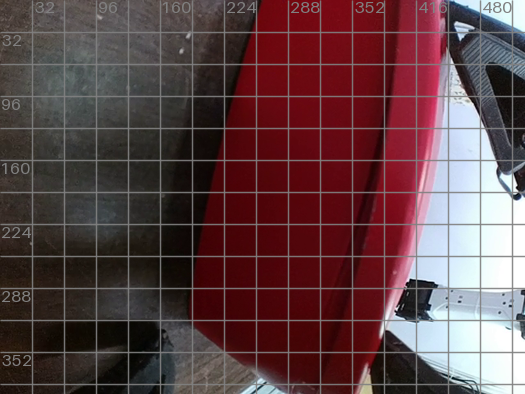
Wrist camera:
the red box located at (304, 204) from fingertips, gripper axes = right by 1 centimeter, up by 6 centimeters and forward by 1 centimeter
